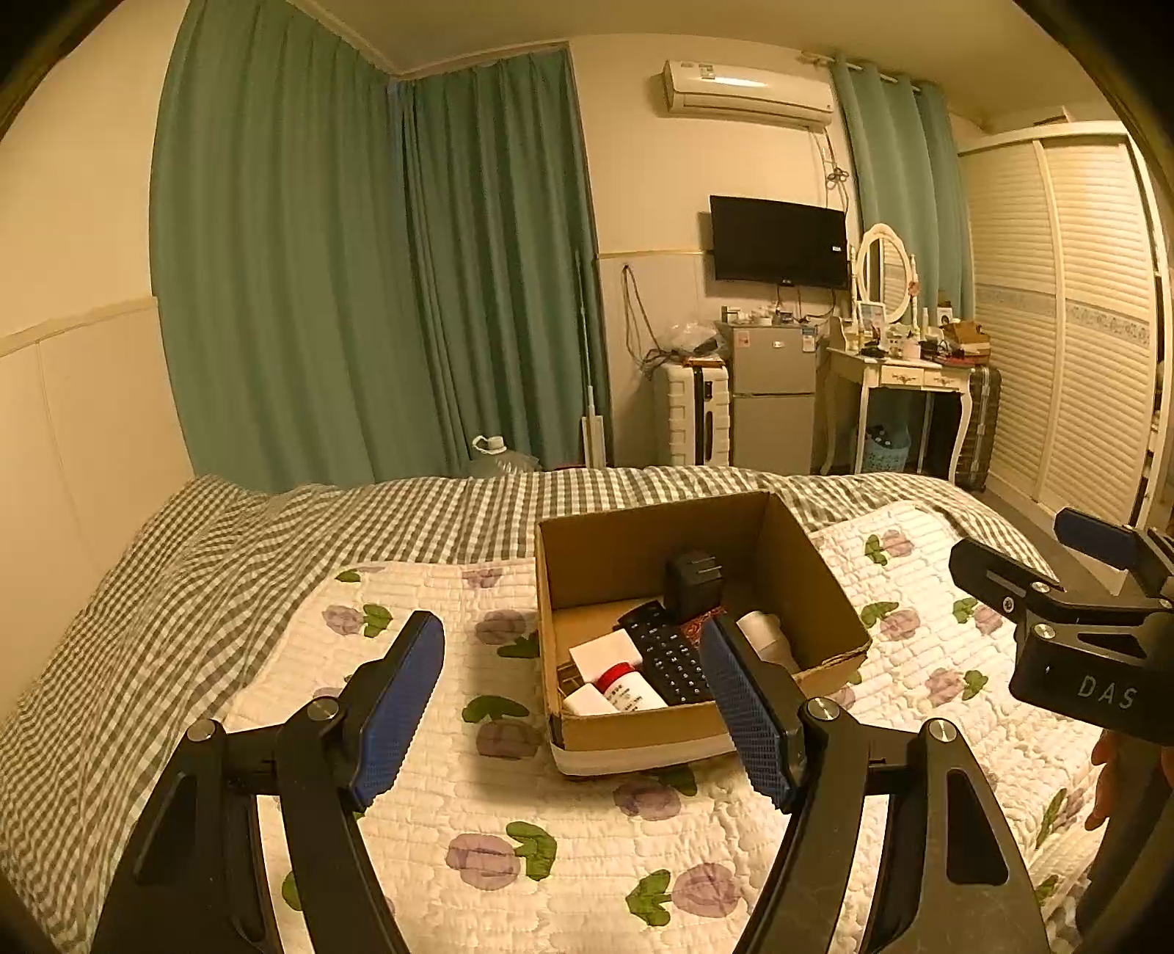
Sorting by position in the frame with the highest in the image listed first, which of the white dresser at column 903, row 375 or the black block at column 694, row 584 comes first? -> the white dresser
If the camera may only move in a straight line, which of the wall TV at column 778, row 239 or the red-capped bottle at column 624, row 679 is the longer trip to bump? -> the wall TV
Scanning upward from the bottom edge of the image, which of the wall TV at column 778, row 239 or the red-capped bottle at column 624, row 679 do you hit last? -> the wall TV
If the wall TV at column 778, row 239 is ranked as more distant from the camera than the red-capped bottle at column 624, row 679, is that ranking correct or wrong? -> correct
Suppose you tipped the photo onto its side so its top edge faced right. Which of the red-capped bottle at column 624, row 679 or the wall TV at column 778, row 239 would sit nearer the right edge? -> the wall TV
